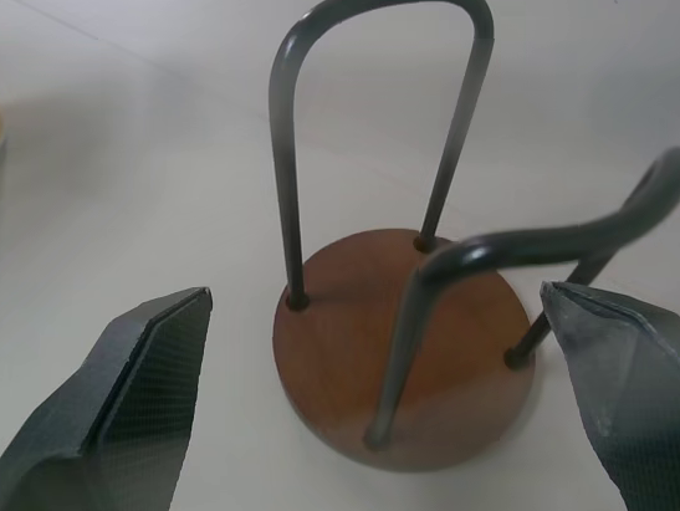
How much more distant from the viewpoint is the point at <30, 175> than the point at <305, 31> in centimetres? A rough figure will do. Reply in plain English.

In this image, the point at <30, 175> is behind the point at <305, 31> by roughly 15cm.

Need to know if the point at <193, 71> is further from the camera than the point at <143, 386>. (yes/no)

Yes.

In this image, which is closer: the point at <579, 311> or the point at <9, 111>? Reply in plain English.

In the comparison between the point at <579, 311> and the point at <9, 111>, the closer to the camera is the point at <579, 311>.

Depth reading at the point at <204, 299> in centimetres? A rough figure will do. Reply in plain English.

The point at <204, 299> appears at a camera distance of 10cm.

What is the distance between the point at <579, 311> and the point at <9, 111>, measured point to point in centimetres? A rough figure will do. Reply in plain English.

The direct distance between the point at <579, 311> and the point at <9, 111> works out to 33cm.

